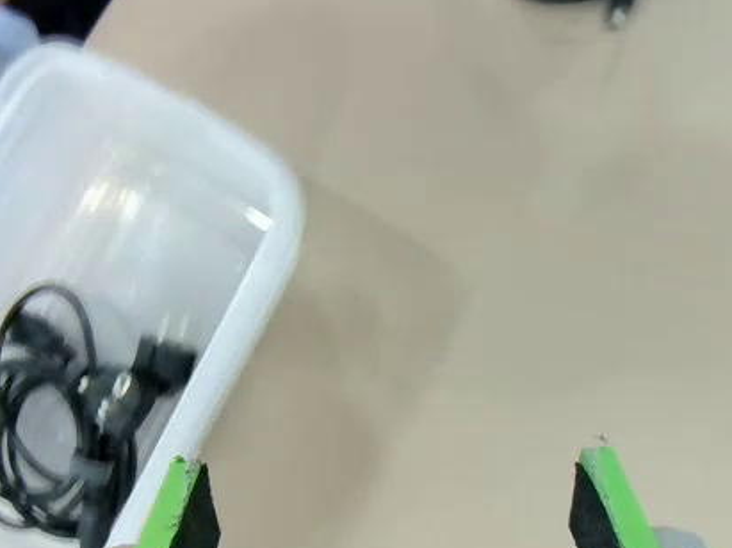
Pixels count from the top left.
From the viewpoint of this photo, the point at 650,483 is 367 millimeters away.
Relative to the camera, the point at 303,365 sits at a depth of 405 millimeters.
The camera sees the point at 601,312 at a depth of 385 millimeters.
